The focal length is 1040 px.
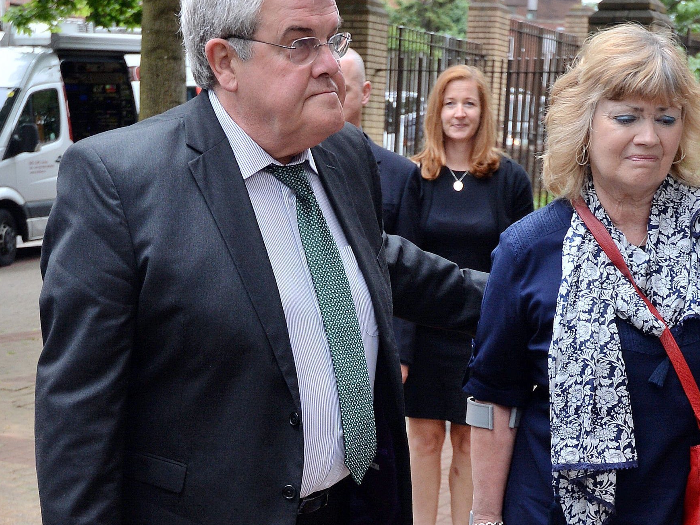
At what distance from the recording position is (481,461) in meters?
2.54

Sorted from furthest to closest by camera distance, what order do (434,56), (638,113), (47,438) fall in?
(434,56) > (638,113) > (47,438)

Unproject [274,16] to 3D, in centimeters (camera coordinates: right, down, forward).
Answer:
(-16, -51, 215)

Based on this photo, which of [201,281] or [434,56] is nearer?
[201,281]

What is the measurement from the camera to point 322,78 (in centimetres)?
221

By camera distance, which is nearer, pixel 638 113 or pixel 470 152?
pixel 638 113

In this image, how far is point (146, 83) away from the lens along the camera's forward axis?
7.74m

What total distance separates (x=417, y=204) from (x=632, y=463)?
91.4 inches

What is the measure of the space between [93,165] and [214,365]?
1.51 feet

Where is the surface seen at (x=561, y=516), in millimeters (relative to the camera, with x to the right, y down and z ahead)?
(475, 570, 2316)

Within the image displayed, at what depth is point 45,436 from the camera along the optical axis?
2.01 meters

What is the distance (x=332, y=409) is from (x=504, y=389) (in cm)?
48

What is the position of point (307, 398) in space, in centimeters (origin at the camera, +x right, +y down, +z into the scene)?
(-9, 28, 216)

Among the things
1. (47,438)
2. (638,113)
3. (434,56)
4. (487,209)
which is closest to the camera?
(47,438)

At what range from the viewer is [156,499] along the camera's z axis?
210 cm

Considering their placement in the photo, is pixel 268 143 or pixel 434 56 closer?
pixel 268 143

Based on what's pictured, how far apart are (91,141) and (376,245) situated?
29.5 inches

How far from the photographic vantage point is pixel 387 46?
12050 mm

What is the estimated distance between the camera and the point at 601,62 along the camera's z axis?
7.85ft

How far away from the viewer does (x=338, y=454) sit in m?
2.25

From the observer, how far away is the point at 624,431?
7.31ft

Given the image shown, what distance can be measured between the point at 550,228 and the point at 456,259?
1.93 m

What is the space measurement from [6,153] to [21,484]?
9343 millimetres
